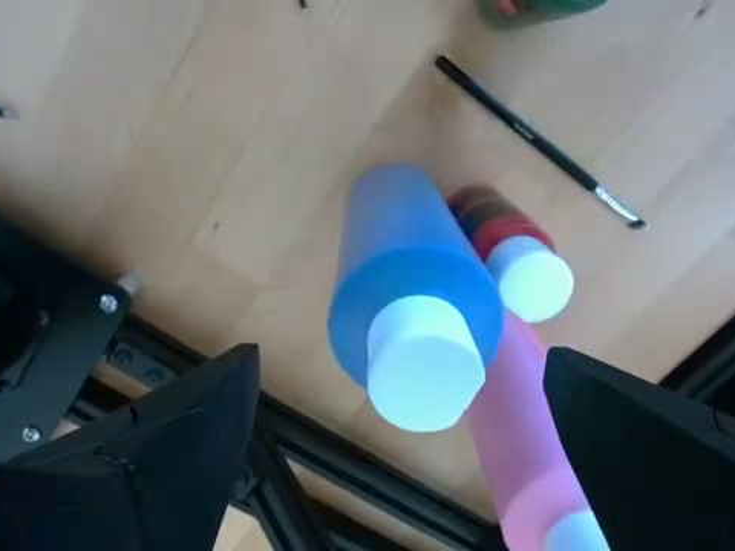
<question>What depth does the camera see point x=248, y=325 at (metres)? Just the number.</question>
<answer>0.289</answer>
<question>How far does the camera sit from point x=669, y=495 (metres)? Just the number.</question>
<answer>0.071</answer>
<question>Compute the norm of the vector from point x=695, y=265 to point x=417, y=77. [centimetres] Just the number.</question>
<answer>19.0</answer>
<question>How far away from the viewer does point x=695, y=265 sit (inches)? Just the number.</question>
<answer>11.1</answer>
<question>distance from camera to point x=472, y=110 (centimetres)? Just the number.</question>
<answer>24.8</answer>
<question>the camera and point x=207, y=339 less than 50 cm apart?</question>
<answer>yes</answer>
